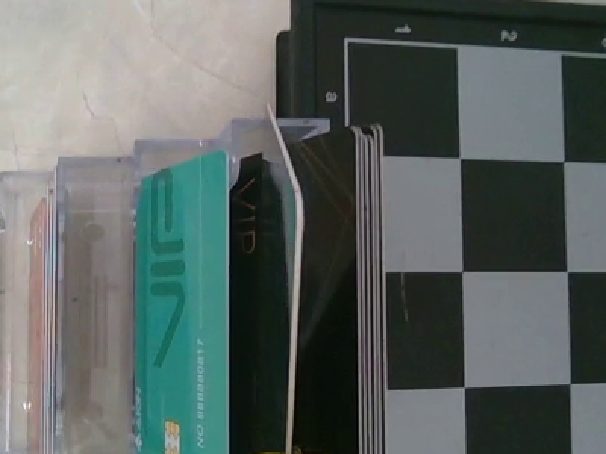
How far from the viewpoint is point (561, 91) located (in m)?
0.221

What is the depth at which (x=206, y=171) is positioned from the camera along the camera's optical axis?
0.481ft

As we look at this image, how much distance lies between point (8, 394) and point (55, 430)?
60 mm

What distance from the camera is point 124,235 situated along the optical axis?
180 mm

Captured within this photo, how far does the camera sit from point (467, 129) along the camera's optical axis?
0.213 meters

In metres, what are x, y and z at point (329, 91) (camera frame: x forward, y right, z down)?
(0.206, 0.009, -0.046)

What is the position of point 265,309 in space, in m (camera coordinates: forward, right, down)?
(0.127, -0.008, 0.018)

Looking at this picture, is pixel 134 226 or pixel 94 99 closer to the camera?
pixel 134 226

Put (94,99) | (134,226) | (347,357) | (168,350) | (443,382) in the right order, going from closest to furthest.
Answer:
(347,357)
(168,350)
(134,226)
(443,382)
(94,99)

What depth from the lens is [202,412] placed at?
14.4 cm

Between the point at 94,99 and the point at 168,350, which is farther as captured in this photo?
the point at 94,99

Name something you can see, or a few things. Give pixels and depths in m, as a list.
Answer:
- black-and-white chessboard (562, 282): 0.213 m

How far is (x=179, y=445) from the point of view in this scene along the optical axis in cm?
15.2

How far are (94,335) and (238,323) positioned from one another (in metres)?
0.061

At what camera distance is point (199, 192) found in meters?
0.150

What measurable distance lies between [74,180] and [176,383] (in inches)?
2.69

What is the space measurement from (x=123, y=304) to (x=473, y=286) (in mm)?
117

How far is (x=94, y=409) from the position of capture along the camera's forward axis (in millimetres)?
171
